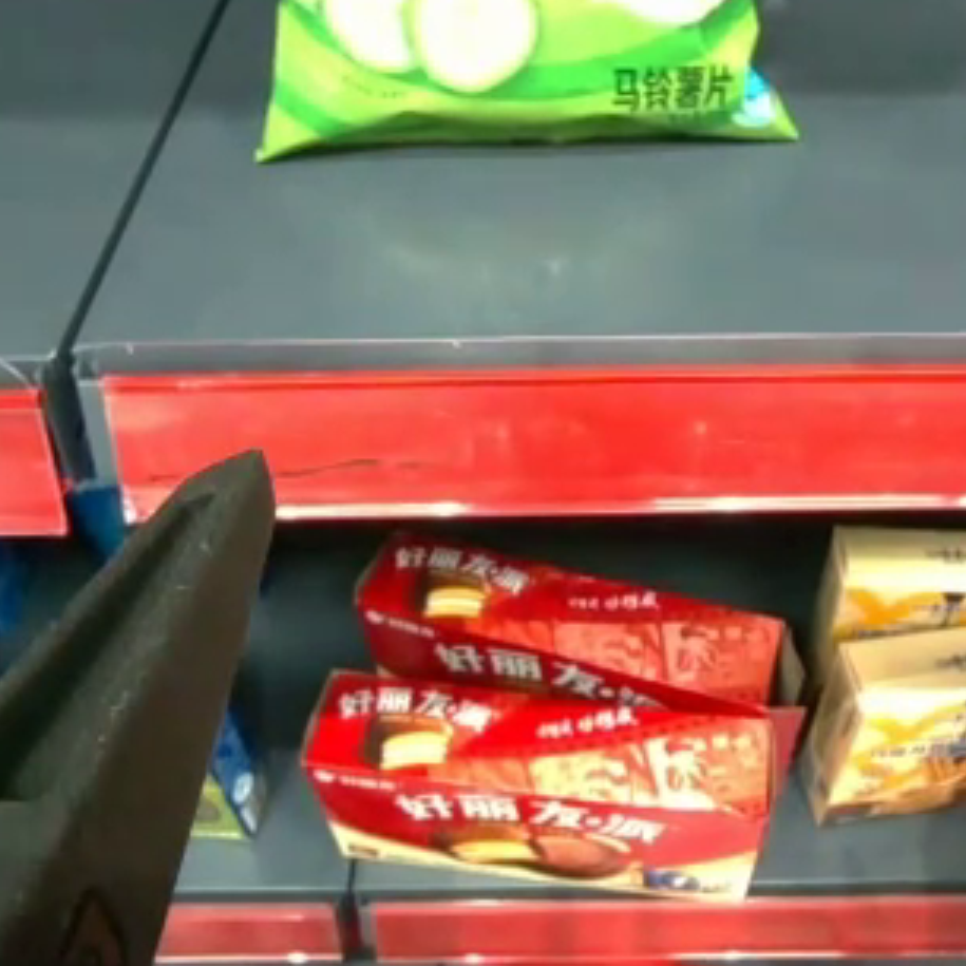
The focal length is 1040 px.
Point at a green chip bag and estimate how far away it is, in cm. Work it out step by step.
Position in the image: (438, 45)
Opposite edges: (276, 57), (753, 37)
Size in pixels = √((753 − 276)² + (57 − 37)²) = 477 px
Real size ≈ 14.7 cm
Distance = focal length × real size ÷ size in pixels = 1040 × 14.7 ÷ 477 = 32.1 cm
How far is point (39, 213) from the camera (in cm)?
31.7
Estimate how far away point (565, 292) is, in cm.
29.6
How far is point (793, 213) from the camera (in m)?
0.327
